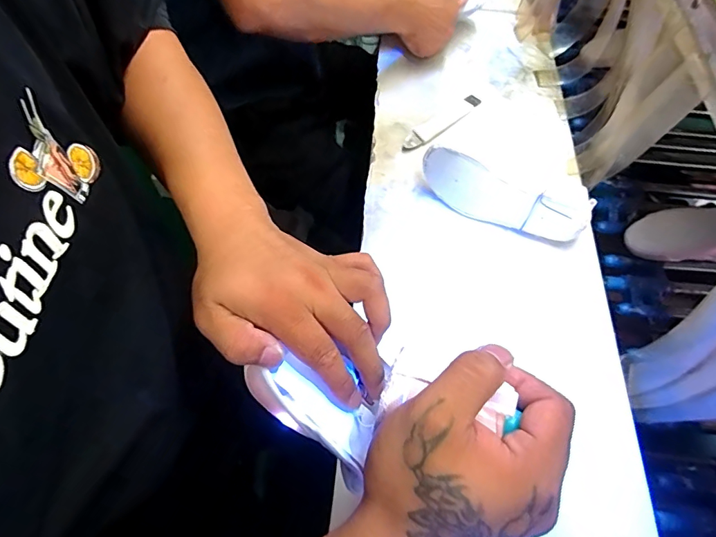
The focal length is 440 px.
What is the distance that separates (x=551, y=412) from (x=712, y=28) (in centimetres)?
43.7

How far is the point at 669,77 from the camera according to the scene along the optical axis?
0.465 m

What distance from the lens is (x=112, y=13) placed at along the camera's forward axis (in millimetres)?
309

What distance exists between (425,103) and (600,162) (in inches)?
10.67

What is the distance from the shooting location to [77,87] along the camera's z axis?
283 mm

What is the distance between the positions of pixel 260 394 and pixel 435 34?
1.997 ft

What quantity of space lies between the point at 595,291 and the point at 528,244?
9.5 centimetres

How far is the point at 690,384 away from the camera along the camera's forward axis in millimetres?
392

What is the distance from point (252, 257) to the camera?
0.298 metres

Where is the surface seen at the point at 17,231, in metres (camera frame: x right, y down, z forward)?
(-0.164, -0.017, 0.215)

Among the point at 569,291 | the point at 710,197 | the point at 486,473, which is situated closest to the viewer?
the point at 486,473

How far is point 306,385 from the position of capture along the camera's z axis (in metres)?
0.304

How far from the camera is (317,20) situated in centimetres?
53.7

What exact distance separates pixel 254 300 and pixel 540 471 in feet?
0.613

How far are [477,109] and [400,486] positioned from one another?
615 mm

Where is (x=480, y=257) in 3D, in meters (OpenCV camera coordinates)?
(0.154, -0.013, 0.550)

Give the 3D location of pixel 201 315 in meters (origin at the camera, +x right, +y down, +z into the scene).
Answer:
(-0.102, 0.031, 0.287)

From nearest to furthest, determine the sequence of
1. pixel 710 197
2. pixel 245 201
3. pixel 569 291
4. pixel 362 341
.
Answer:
pixel 362 341 → pixel 245 201 → pixel 569 291 → pixel 710 197

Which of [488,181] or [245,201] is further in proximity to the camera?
[488,181]

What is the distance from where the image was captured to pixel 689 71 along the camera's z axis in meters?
0.437

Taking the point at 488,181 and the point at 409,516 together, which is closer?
the point at 409,516

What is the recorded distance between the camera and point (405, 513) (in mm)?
201

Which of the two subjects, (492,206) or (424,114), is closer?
(492,206)
